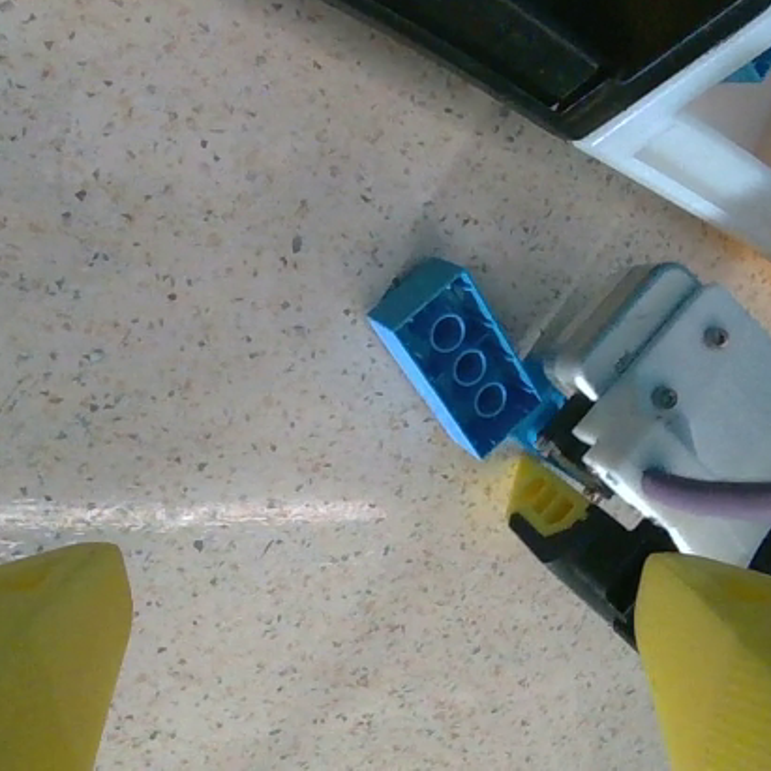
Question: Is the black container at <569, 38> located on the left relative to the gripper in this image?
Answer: no

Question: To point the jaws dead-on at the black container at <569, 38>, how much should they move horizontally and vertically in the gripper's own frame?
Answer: You'd move 2.0 in right and 2.0 in up.

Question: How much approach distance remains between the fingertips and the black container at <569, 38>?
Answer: Around 5.7 in to go.

